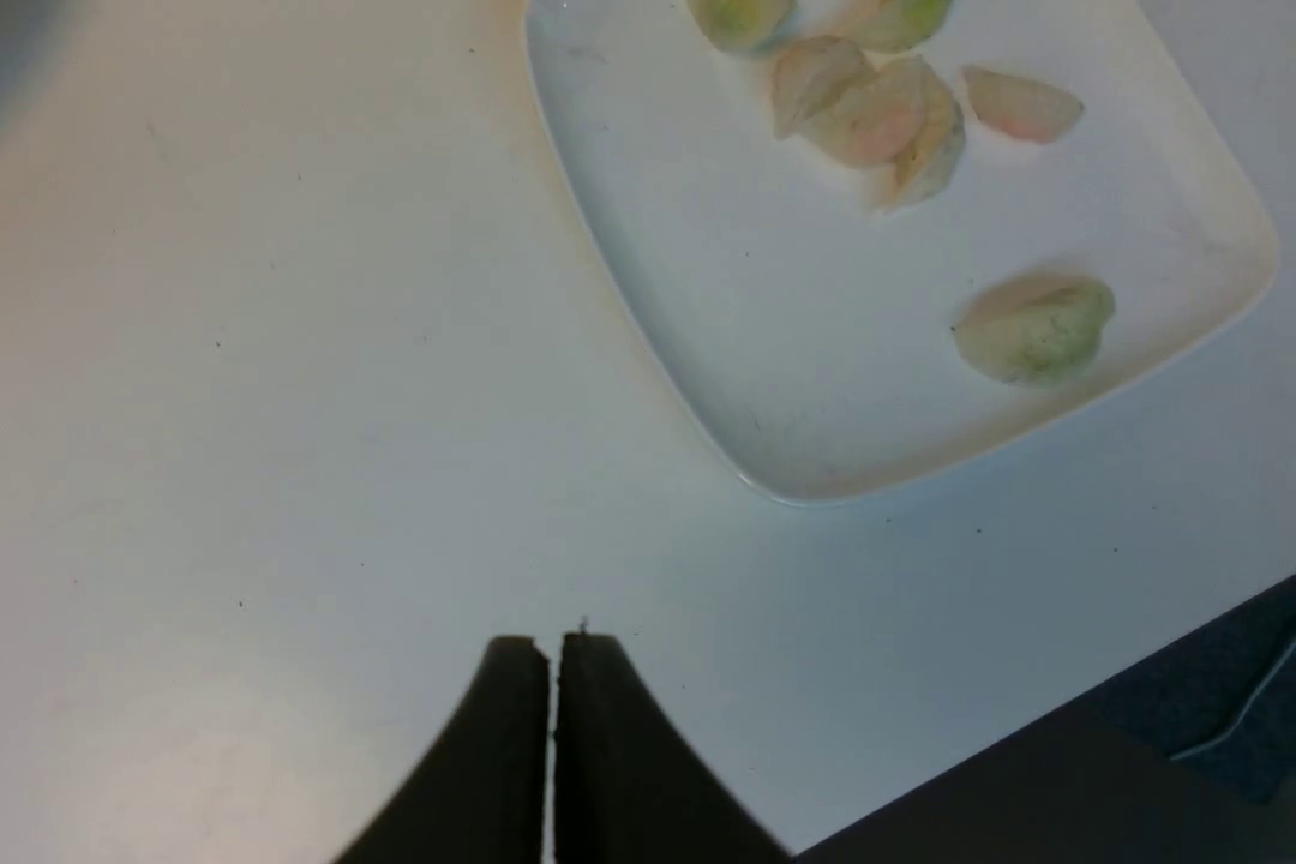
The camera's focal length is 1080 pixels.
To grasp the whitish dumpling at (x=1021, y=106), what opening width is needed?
25 mm
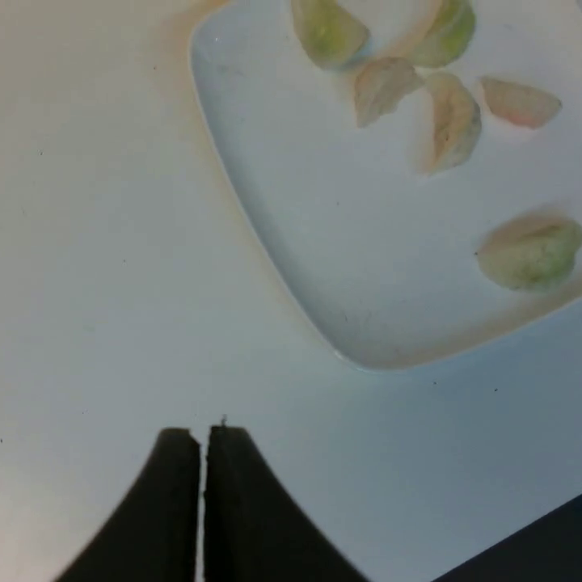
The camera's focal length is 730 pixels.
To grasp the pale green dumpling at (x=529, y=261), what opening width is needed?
33 mm
